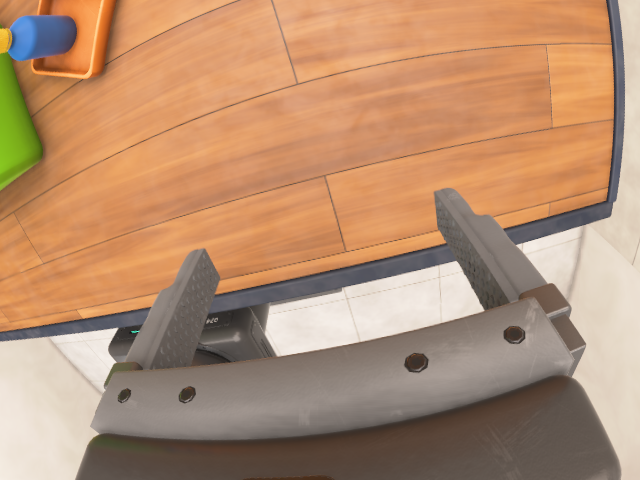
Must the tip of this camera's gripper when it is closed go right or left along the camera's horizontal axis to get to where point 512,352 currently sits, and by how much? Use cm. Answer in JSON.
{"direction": "right", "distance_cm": 3.7}

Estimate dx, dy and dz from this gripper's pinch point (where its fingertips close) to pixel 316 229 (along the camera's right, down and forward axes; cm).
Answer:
(-0.4, -1.3, 30.2)

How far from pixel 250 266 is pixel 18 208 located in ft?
1.514

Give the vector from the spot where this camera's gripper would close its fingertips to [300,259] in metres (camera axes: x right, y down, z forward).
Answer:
(-0.028, 0.030, 0.328)

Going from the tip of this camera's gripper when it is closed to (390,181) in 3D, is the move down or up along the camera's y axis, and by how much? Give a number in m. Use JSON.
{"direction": "up", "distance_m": 0.075}

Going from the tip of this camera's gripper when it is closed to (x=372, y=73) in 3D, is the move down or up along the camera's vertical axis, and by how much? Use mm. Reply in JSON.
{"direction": "up", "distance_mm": 191}

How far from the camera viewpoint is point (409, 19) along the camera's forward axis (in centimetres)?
31.3

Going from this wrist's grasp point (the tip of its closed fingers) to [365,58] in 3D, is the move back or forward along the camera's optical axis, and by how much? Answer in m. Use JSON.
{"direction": "forward", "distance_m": 0.185}

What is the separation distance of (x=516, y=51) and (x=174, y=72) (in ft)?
1.399

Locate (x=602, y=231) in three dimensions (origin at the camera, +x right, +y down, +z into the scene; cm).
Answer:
(134.4, -4.0, 118.1)

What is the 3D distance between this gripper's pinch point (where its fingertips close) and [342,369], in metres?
0.096

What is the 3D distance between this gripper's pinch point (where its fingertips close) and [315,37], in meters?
0.285

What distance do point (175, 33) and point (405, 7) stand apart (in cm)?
27.0

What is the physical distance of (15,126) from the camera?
31.6 cm

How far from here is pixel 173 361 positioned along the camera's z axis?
10.8 centimetres

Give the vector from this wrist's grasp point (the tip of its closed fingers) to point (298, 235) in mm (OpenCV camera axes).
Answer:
(-30, -5, 307)

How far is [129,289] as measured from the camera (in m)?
0.518

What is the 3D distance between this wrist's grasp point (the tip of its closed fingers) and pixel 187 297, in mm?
65

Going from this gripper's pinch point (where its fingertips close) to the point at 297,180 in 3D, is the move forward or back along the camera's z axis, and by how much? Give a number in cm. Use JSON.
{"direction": "forward", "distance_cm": 26.5}

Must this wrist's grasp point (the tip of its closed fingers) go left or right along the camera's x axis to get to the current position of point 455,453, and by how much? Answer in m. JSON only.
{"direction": "right", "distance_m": 0.021}
